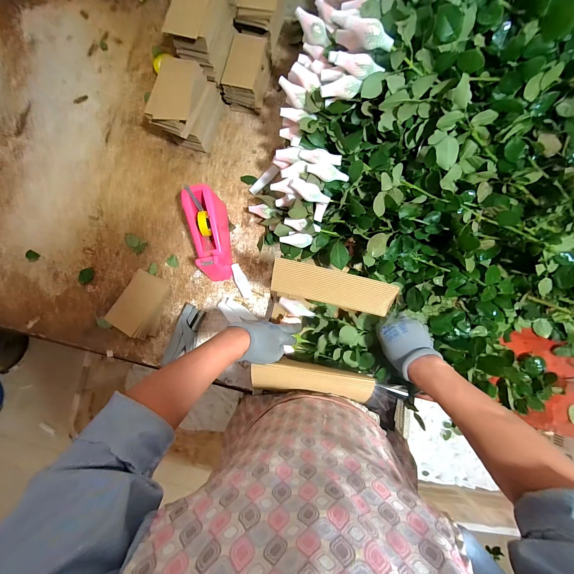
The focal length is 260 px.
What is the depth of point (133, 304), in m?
0.587
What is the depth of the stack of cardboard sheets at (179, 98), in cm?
61.2
